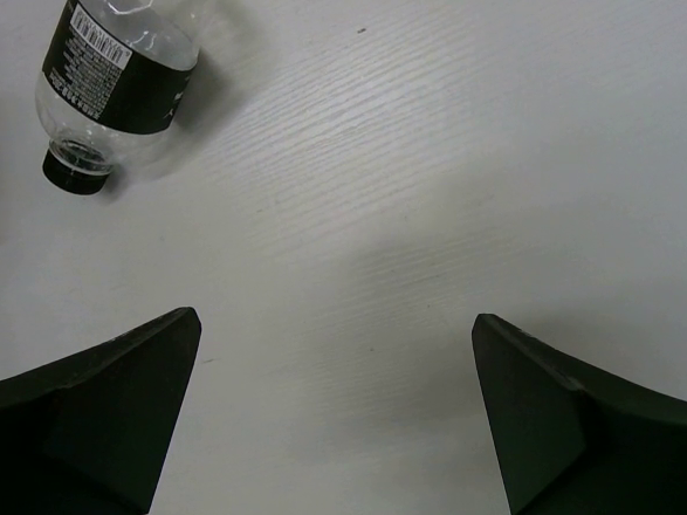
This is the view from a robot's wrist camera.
* **lateral correction for the black label @ <123, 90>:** left
* **end effector tip to the black-labelled bottle @ <121, 61> distance (centimeters):** 15.9
* **approach-axis distance from the gripper tips to the black label @ <123, 90> (centimeters):** 11.9
